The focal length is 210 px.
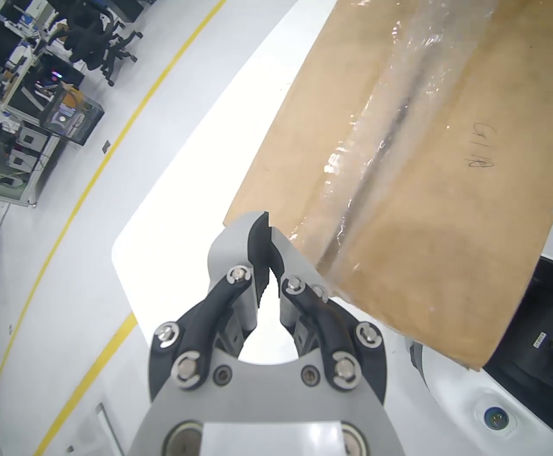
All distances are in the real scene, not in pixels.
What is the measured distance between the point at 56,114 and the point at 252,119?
2.79 m

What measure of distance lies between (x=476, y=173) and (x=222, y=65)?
1.87m

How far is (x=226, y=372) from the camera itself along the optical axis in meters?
0.07

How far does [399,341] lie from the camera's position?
0.75 m

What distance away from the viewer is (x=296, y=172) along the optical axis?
0.657ft

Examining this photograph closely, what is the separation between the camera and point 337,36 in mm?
212

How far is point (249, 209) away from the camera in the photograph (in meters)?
0.21

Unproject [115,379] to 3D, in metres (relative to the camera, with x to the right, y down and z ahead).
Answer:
(-1.069, 1.034, 1.339)

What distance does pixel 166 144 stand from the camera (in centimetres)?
157.5

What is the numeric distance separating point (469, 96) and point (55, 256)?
3.06 m

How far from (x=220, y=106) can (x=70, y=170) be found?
2805 mm

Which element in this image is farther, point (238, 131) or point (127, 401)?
point (127, 401)

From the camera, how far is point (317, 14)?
16.96 inches

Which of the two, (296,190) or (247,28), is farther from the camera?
(247,28)

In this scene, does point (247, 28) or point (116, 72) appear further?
point (116, 72)

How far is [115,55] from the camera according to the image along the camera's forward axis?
2.14 metres

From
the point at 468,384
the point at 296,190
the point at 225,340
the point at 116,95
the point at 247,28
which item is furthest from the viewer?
the point at 116,95

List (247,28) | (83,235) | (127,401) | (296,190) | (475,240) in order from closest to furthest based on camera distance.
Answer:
(475,240) → (296,190) → (127,401) → (247,28) → (83,235)

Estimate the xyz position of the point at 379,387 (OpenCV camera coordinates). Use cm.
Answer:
(3.4, 4.9, 6.1)

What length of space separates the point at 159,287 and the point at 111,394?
1.57 m

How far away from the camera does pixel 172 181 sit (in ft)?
1.71

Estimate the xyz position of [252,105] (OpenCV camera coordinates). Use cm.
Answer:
(-3.8, -28.3, 45.8)

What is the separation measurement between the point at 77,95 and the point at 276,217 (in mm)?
3012
